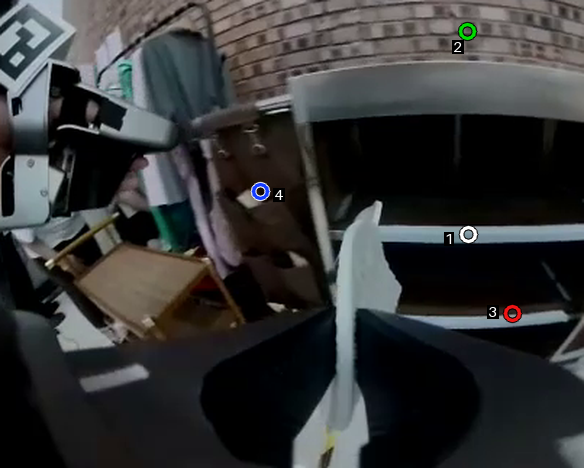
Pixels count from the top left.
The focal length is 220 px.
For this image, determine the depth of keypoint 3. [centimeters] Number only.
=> 40.5
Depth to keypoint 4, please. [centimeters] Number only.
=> 49.6
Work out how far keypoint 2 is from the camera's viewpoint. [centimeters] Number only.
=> 38.0
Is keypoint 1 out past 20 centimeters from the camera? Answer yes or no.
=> yes
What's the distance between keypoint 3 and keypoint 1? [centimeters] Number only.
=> 34.7
